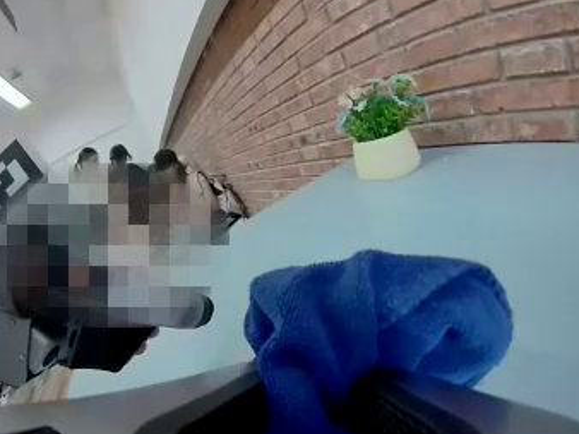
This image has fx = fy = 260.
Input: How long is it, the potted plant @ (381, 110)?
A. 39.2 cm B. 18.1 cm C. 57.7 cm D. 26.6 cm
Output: B
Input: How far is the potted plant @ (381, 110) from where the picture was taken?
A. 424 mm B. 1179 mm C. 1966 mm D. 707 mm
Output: A
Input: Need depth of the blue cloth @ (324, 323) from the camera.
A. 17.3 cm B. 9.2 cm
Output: B
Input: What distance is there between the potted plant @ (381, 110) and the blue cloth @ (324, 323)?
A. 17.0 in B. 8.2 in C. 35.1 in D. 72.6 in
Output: A
